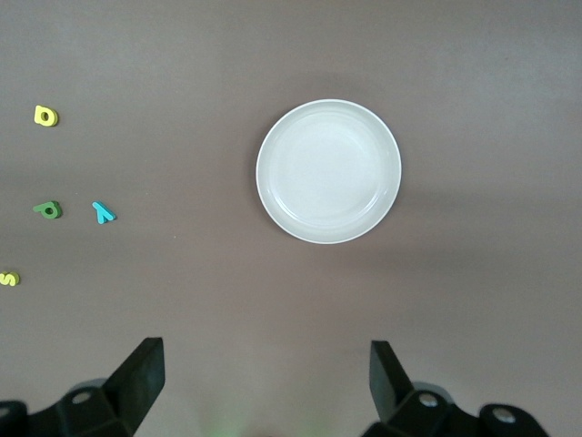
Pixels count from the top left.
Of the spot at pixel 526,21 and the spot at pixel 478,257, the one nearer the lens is the spot at pixel 526,21.
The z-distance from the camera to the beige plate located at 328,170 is 50 cm.
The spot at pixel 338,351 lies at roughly 58 cm from the camera.
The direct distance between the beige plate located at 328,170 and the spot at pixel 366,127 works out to 8 cm.
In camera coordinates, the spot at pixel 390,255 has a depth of 54 cm.
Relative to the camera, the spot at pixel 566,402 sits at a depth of 61 cm.
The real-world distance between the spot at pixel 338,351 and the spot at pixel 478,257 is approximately 27 cm.
